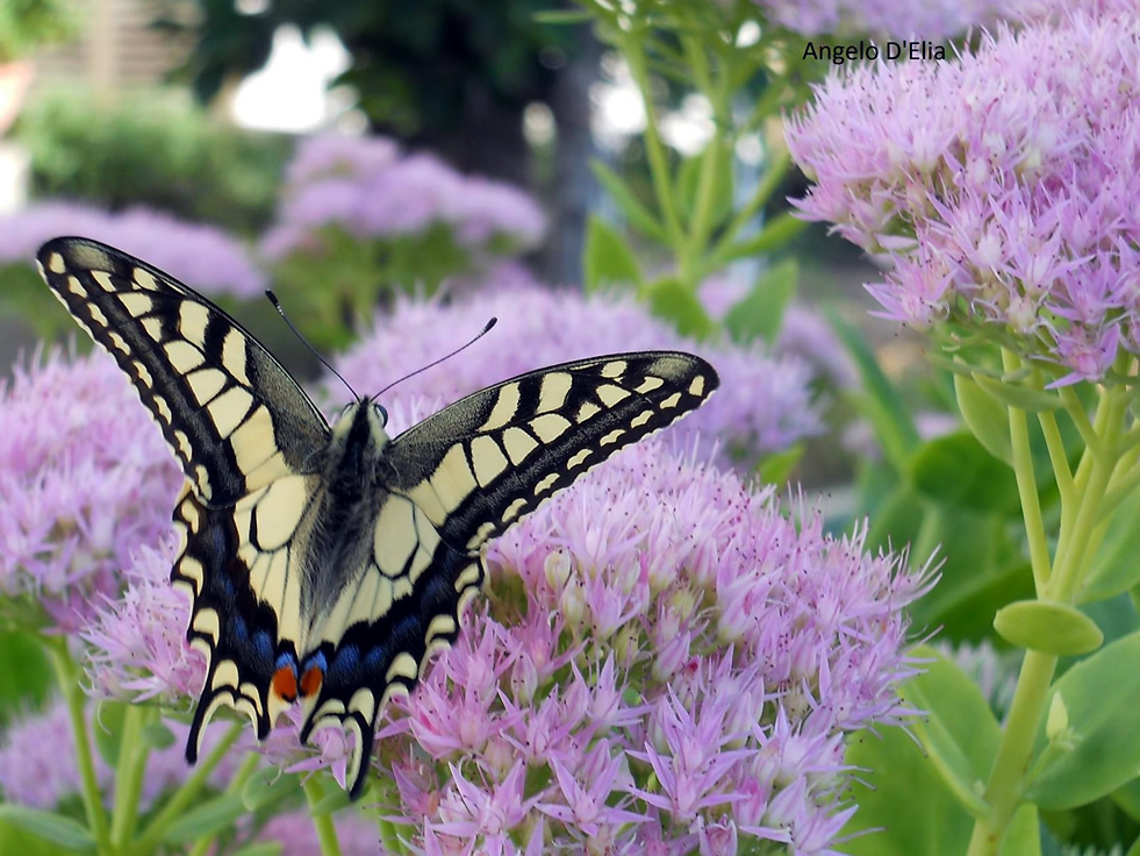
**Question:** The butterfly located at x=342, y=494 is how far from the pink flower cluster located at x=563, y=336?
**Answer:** 7.5 cm

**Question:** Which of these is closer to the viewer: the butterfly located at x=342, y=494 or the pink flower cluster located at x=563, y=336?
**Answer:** the butterfly

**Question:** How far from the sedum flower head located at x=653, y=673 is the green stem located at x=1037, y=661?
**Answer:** 4.4 cm

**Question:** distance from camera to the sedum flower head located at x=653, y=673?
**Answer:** 17.9 cm

